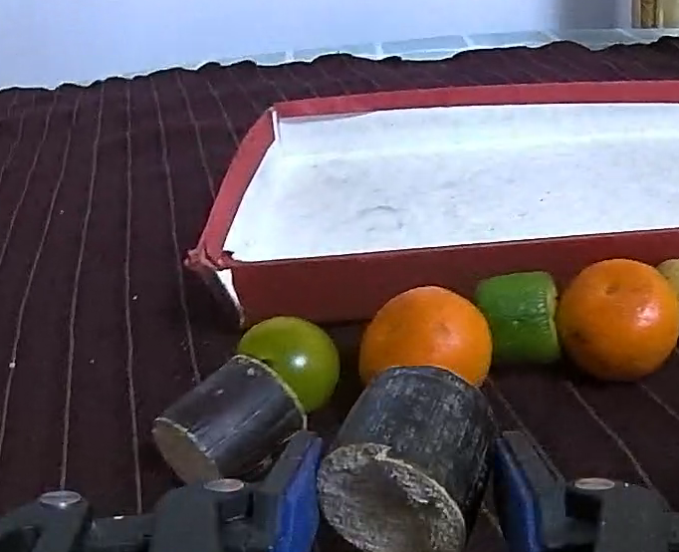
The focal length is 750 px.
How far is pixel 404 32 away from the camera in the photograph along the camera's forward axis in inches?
37.83

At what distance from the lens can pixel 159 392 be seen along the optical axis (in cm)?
26.1

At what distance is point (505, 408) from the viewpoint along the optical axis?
0.778ft

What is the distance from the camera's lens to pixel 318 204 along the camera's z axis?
38.4cm

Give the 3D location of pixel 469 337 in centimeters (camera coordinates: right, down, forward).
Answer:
(3.9, 1.9, 22.3)

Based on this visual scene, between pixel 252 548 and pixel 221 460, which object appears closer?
pixel 252 548

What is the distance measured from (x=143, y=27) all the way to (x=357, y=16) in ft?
0.985

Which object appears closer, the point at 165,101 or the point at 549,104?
the point at 549,104

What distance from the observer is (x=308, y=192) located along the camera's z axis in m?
0.398

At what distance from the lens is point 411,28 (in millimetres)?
958

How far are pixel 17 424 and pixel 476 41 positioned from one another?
60.9cm

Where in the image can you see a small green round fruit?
[301,362]

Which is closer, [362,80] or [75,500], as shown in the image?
[75,500]

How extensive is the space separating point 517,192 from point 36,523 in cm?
32.5

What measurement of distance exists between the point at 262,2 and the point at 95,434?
82.8cm

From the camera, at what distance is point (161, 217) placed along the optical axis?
39.4 centimetres

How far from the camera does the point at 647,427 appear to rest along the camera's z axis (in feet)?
0.714

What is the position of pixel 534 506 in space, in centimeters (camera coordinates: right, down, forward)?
(2.9, 3.5, 10.7)

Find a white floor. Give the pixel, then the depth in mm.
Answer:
(552, 181), 380 mm
